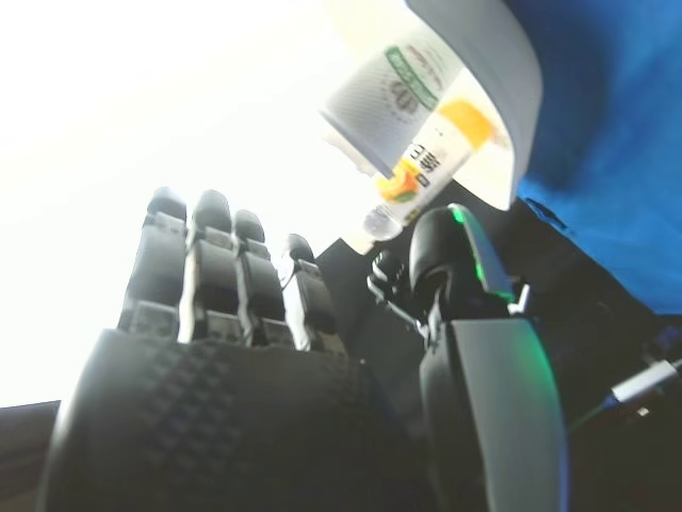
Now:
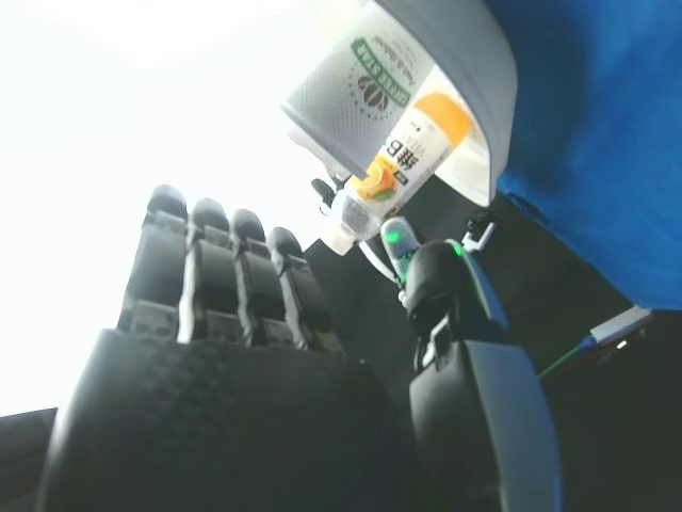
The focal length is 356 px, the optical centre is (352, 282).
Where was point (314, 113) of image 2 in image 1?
[350, 116]
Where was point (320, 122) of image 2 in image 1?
[354, 124]
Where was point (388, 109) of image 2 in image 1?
[417, 112]
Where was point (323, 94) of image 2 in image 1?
[358, 97]
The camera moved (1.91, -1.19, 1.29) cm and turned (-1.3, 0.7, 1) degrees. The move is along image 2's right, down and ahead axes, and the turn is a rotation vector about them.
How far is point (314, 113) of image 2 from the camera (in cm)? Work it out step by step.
In image 1: (350, 116)
Lens distortion: small
With the camera's turn undone = (350, 116) rotated by (1.3, -0.7, -1) degrees = (343, 106)
Parallax in x = 343 - 314 = 29 px
Pixels from centre = 343 - 352 = -9 px
Depth = (focal length * move right - pixels from centre * move ahead) / parallax = (356 * 1.91 - (-9) * 1.29) / 29 = (679.96 - (-11.61)) / 29 = 691.57 / 29 = 23.8 cm
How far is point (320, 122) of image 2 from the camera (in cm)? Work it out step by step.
In image 1: (354, 124)
Lens distortion: small
With the camera's turn undone = (354, 124) rotated by (1.3, -0.7, -1) degrees = (347, 114)
Parallax in x = 347 - 320 = 27 px
Pixels from centre = 347 - 352 = -5 px
Depth = (focal length * move right - pixels from centre * move ahead) / parallax = (356 * 1.91 - (-5) * 1.29) / 27 = (679.96 - (-6.45)) / 27 = 686.41 / 27 = 25.4 cm
